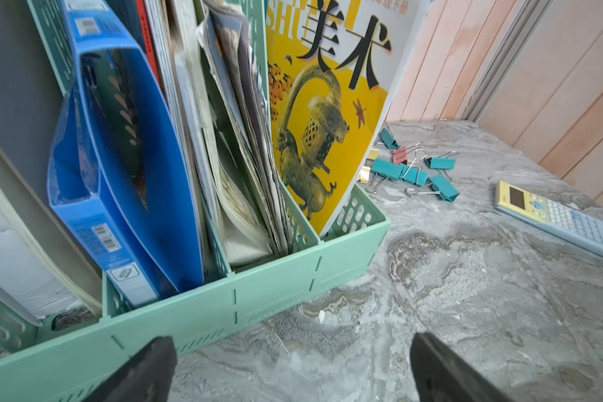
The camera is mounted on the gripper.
> Needed: the hand-frame displacement taking the fingertips to the mint-green file holder located at 46,374. Roughly is fine. Tell me briefly.
Move the gripper 15 cm left, 7 cm down and 3 cm forward.
